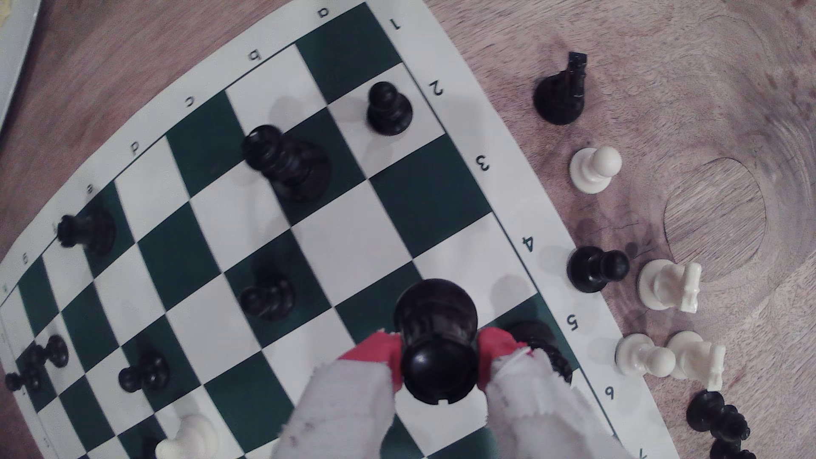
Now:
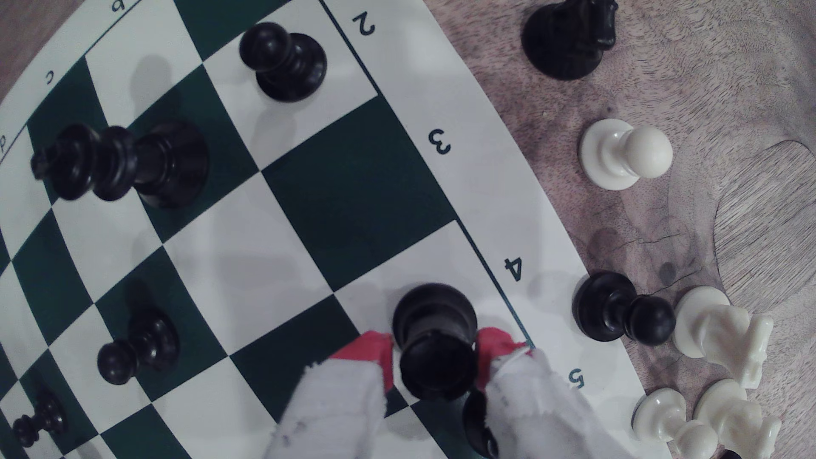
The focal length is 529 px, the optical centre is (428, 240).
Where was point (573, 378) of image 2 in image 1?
[570, 321]
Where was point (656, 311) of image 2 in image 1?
[616, 258]
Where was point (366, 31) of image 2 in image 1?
[437, 92]
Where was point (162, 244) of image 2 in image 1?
[290, 227]
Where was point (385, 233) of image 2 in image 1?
[448, 219]
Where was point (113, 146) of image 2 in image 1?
[286, 145]
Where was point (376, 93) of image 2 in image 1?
[444, 132]
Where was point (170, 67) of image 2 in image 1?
[302, 106]
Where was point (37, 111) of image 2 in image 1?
[177, 126]
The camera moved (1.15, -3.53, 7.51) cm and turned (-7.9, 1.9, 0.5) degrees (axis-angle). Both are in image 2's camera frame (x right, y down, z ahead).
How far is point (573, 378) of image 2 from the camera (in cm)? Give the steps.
Match in image 1: (570, 321)
Lens distortion: too large to triangulate
Depth ≈ 13.8 cm
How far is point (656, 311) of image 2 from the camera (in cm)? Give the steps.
Match in image 1: (616, 258)
Lens distortion: too large to triangulate
Depth ≈ 10.7 cm
